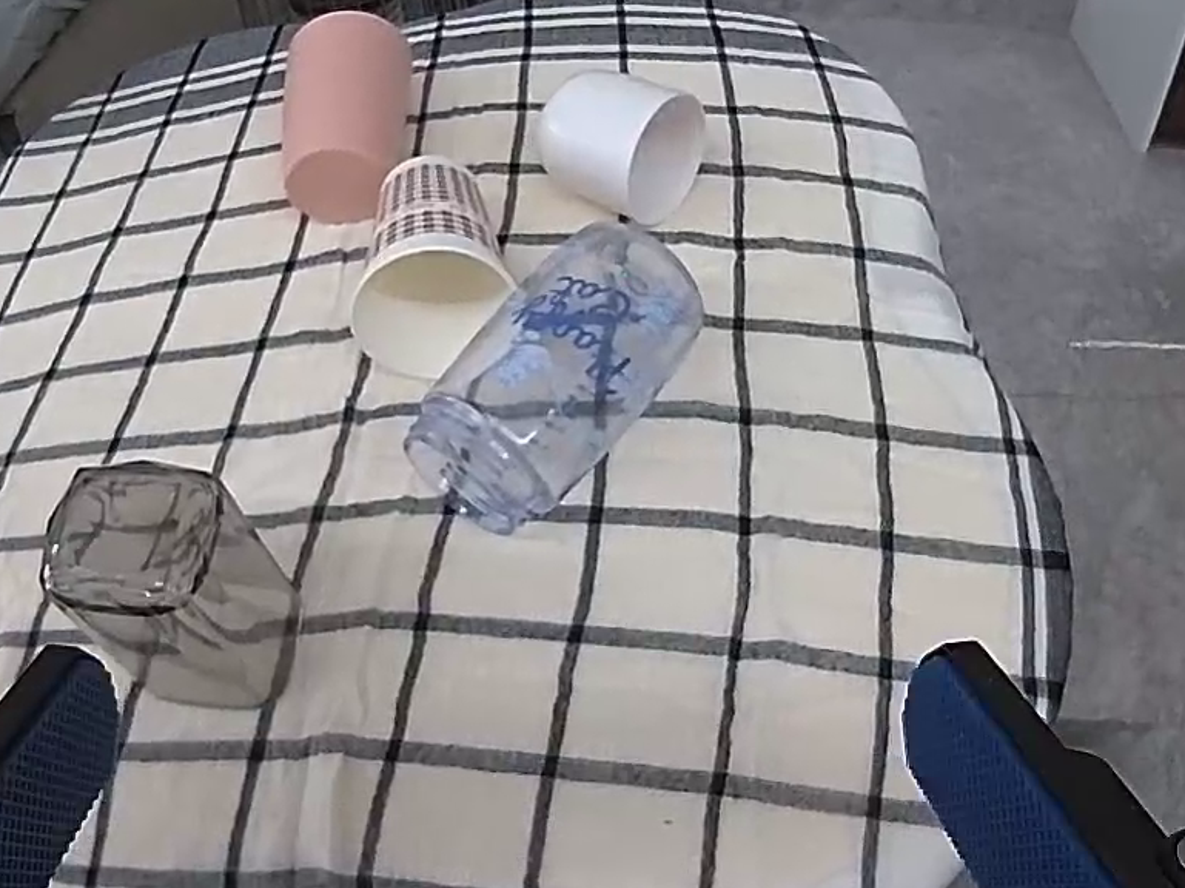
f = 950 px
Q: Which side of the white cup @ (620,139), right or left in the camera view, faces away from the pink cup @ (345,84)?
A: Right
Q: Measuring distance in pixels from the image's bottom edge, which of the pink cup @ (345,84) or the patterned paper cup @ (432,278) is closer?
A: The patterned paper cup
Q: Is the x-value of the white cup @ (620,139) larger than that of the pink cup @ (345,84) in the image?
A: Yes
